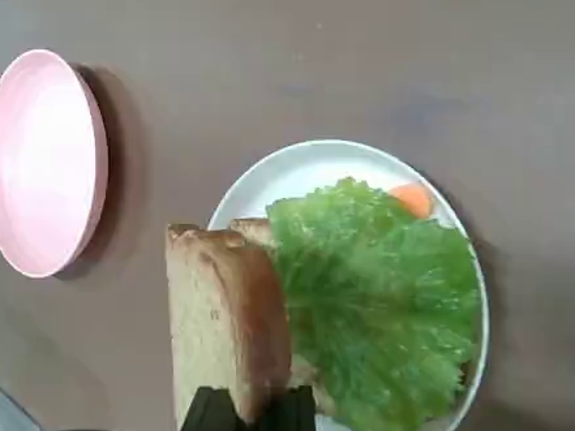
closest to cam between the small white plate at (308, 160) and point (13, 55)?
the small white plate at (308, 160)
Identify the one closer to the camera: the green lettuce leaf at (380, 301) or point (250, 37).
the green lettuce leaf at (380, 301)
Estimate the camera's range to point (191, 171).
36.5 centimetres
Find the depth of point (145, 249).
39.5 centimetres
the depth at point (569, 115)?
22.3 centimetres
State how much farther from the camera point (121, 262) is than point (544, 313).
18.7 centimetres
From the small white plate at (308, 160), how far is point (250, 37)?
10.0 centimetres
